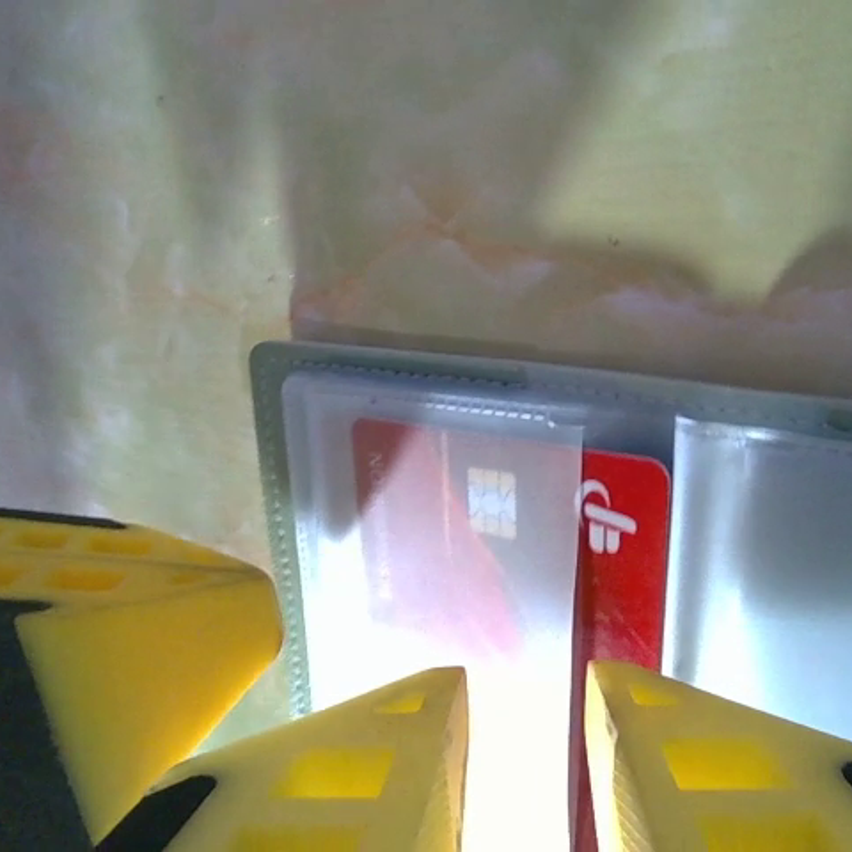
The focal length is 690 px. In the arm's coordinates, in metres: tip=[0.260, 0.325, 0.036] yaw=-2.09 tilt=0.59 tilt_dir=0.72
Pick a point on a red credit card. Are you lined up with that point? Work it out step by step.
Red credit card: at (627, 519)
Going straight down, the gripper lands at: (574, 649)
Offset right in the image ≈ 0.008 m
Offset up in the image ≈ 0.022 m
Image right, in the arm's axes = (cos(yaw), sin(yaw)) = (cos(-2.09), sin(-2.09)) = (-0.496, -0.868)
Image up, in the arm's axes = (-sin(yaw), cos(yaw)) = (0.868, -0.496)
Move = offset right × image right + offset up × image up = 0.008 × (-0.496, -0.868) + 0.022 × (0.868, -0.496) = (0.015, -0.018) m
Goal = tip + move = (0.260, 0.325) + (0.015, -0.018) = (0.275, 0.307) m
Length of the move = √(0.015² + (-0.018)²) = 0.023 m
Lined up (within 0.02 m)? 0.023 ≥ 0.02, so no
